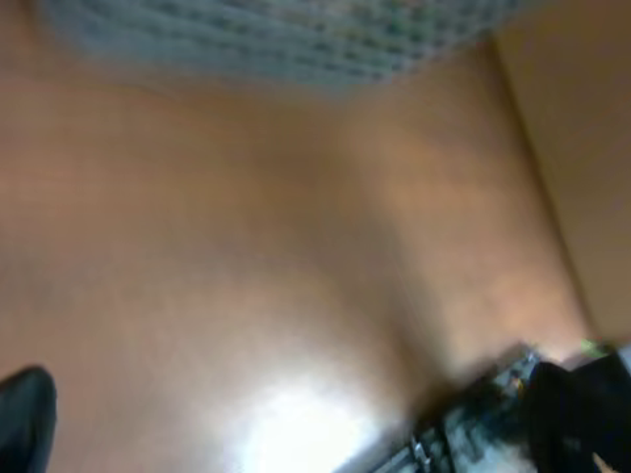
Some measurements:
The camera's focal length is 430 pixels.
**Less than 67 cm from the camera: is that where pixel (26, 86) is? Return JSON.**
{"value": true}

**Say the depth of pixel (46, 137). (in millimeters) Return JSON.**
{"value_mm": 266}

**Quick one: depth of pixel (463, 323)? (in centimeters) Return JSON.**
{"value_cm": 52.5}

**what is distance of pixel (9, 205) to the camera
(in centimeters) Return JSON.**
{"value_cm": 24.1}

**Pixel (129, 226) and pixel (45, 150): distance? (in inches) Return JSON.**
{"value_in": 2.7}

